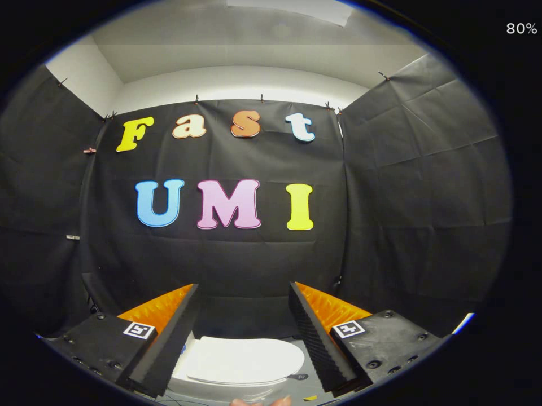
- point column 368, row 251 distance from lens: 88.4 centimetres
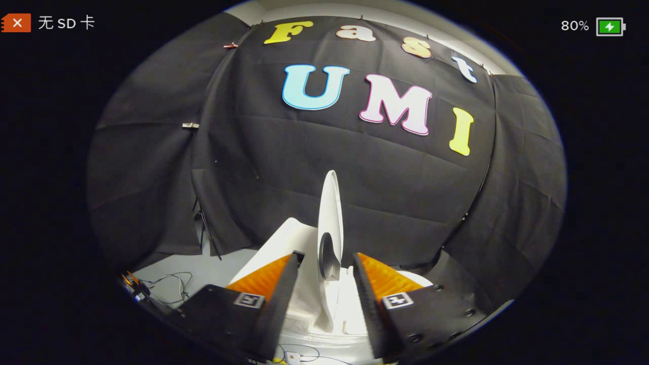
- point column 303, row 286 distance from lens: 29.4 centimetres
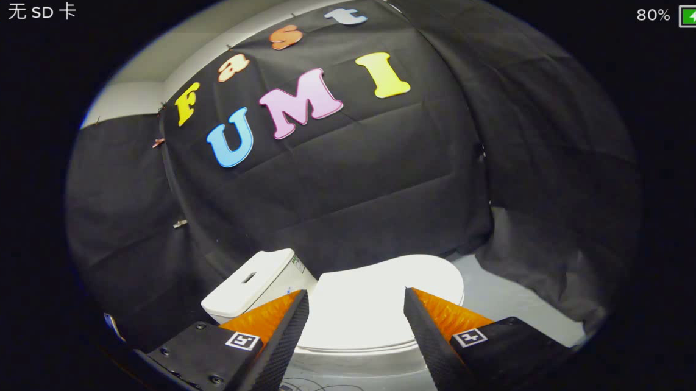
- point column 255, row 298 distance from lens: 41.2 centimetres
